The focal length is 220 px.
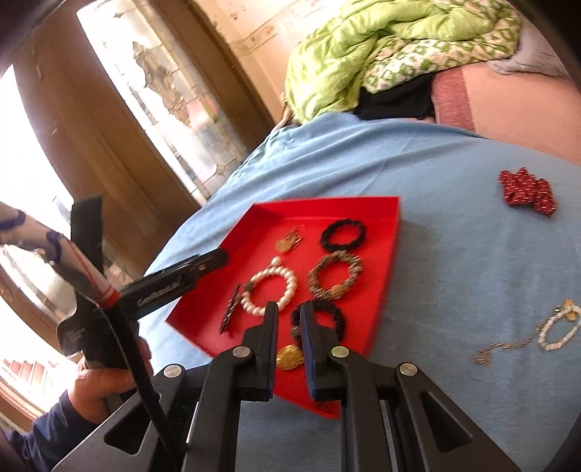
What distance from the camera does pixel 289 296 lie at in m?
0.23

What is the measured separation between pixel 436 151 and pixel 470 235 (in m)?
0.22

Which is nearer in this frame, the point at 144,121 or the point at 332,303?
the point at 332,303

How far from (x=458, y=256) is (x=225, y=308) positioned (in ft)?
0.92

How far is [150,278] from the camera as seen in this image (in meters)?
0.14

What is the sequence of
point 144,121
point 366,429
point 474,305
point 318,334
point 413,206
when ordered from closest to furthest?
point 366,429, point 318,334, point 474,305, point 413,206, point 144,121

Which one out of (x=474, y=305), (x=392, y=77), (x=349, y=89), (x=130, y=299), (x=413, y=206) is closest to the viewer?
(x=130, y=299)

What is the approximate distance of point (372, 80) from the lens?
449 mm

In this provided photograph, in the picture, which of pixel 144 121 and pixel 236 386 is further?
pixel 144 121

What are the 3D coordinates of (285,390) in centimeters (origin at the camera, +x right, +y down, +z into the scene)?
(-0.1, 12.2, 16.7)

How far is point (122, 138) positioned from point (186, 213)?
1.503ft

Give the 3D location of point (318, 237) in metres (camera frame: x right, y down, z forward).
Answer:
(0.041, -0.017, 0.291)

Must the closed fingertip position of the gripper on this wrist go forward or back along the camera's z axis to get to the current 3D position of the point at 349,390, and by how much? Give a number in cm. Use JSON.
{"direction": "back", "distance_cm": 7.2}

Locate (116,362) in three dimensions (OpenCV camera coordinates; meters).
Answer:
(-0.134, 0.088, 0.120)

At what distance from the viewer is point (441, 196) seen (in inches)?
9.68

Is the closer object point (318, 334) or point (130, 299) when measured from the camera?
point (318, 334)

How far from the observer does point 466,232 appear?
19.3 cm

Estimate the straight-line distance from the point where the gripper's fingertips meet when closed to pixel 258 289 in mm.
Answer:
145

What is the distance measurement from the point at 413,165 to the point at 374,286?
253 mm

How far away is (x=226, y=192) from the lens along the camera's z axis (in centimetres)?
54.7

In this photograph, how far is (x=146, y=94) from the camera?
25.11 inches

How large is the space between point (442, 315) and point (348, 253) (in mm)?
124

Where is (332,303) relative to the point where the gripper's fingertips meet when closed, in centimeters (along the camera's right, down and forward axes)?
(4.2, 1.4, 7.6)

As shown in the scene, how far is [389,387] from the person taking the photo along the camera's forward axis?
6.1cm

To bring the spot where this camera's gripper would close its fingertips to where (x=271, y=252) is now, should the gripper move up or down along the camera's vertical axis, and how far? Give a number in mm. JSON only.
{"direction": "up", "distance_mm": 33}

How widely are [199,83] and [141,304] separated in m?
1.09

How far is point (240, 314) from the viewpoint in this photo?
0.826 feet
